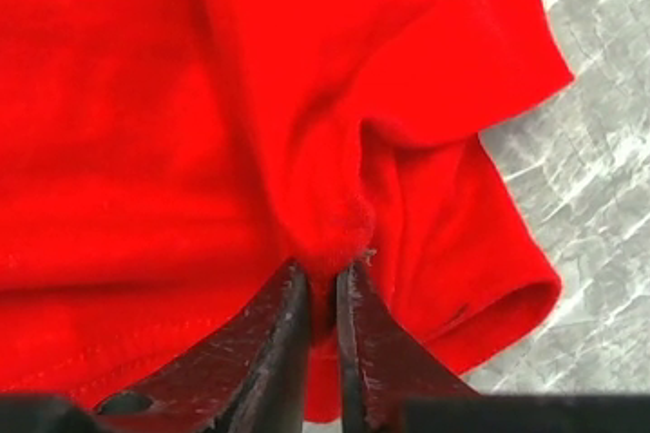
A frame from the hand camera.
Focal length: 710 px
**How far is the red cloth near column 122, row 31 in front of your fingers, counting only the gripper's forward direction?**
about 4.8 centimetres

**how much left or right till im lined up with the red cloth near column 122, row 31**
left: 4.6 centimetres

